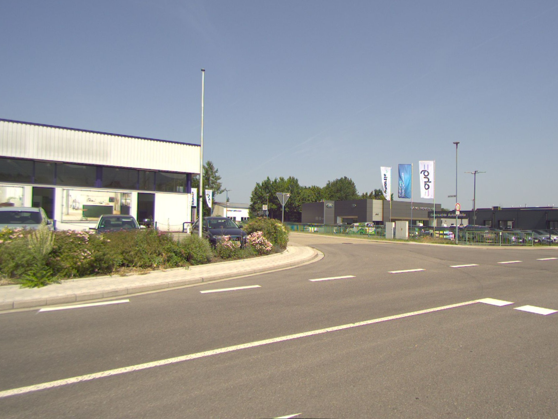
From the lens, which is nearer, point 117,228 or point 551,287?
point 551,287

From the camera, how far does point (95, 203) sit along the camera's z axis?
24106 mm

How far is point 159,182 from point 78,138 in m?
16.4

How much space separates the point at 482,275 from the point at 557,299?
3.09 m

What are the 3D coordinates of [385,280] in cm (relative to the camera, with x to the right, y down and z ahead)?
(274, 174, 865)

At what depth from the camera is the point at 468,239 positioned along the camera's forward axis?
29.2 meters

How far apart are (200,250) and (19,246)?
15.2 feet

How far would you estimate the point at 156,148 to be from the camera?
2552 centimetres

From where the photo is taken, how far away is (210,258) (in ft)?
39.6

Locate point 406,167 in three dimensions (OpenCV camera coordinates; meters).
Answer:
(13.76, -4.38, 36.32)

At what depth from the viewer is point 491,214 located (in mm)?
48871

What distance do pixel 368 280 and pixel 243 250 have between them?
6096mm

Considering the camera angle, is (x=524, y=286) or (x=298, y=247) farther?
(x=298, y=247)

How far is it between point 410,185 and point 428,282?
30200 millimetres

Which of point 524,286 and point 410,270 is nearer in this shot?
point 524,286

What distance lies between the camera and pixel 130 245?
34.0ft

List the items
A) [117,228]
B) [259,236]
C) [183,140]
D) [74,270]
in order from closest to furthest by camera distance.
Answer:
[74,270] < [117,228] < [259,236] < [183,140]

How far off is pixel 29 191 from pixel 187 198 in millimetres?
9609

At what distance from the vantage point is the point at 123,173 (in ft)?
125

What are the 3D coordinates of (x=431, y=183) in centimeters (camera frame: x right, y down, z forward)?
(1540, -253, 3372)

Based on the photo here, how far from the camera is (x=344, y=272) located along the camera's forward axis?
10.3 m

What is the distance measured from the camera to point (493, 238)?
27469 millimetres

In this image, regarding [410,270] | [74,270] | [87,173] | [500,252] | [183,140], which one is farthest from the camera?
[87,173]
